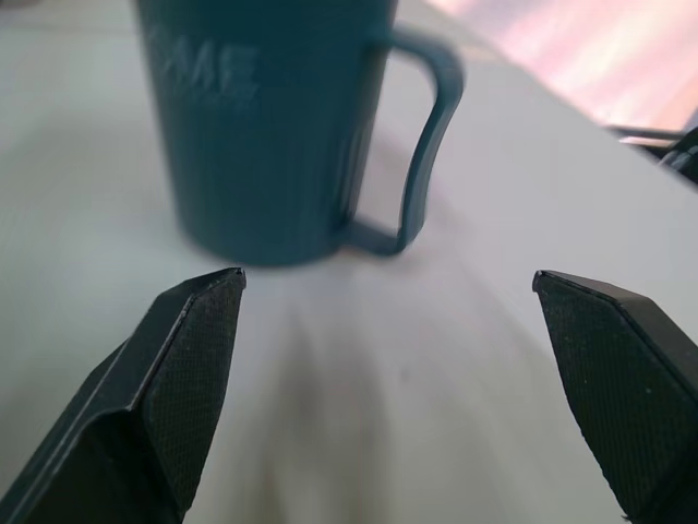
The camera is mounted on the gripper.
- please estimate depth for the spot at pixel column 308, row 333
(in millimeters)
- 138 mm
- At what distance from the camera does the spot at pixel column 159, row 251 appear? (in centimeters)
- 15.2 cm
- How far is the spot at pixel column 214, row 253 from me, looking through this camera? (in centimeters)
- 15.6 cm
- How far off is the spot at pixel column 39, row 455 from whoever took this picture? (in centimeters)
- 5.1 cm
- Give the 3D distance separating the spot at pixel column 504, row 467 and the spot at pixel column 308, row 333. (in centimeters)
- 6.7 cm
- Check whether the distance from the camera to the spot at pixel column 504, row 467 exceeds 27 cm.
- no
